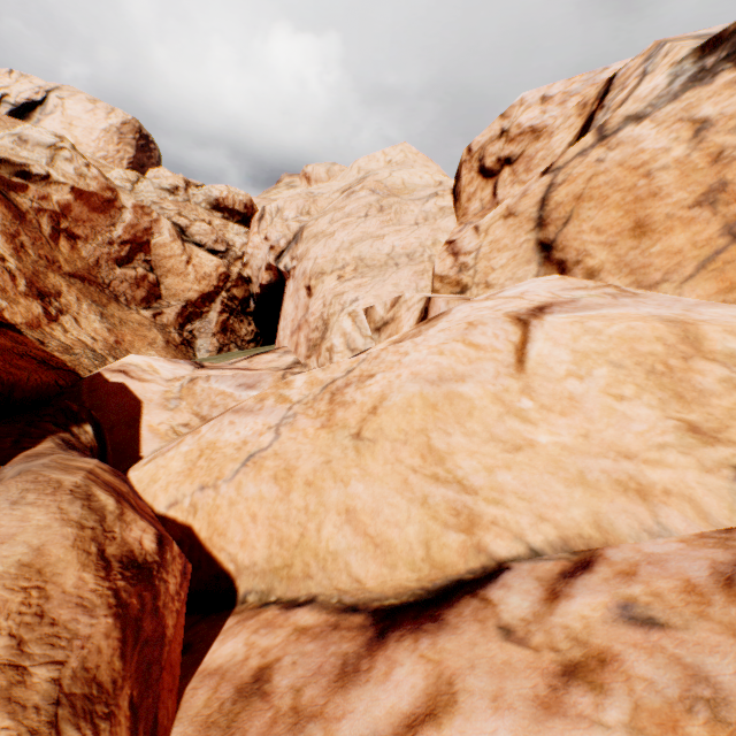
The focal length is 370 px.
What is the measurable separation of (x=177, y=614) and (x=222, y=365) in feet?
39.9

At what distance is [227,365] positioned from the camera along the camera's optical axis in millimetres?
14422

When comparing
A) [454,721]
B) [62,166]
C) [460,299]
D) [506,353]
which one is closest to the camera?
[454,721]

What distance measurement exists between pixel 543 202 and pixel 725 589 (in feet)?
29.4

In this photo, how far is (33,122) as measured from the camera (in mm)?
76500

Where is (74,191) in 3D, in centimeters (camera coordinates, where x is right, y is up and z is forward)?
(-1213, 729, 1519)

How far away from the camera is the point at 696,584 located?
255cm

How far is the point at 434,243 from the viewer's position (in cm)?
1397

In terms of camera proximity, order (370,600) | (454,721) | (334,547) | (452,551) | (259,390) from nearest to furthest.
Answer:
(454,721) → (370,600) → (452,551) → (334,547) → (259,390)

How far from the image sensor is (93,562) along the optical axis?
2779mm

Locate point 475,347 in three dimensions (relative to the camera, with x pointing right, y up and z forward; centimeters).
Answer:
(176, 33, 604)

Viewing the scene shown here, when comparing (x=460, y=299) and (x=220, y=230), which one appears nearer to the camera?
(x=460, y=299)

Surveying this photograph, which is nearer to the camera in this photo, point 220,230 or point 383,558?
point 383,558

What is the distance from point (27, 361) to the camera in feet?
36.8

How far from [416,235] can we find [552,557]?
13024 mm

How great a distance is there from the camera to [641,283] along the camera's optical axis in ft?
23.1

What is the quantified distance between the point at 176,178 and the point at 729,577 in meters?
27.5

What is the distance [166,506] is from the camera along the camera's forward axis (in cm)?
616

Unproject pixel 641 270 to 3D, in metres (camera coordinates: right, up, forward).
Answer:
(5.25, 1.87, 7.08)

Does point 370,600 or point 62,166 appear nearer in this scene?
point 370,600

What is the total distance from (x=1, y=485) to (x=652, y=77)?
1312 centimetres

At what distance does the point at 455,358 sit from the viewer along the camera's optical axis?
19.7 ft

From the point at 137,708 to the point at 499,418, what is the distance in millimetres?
4664
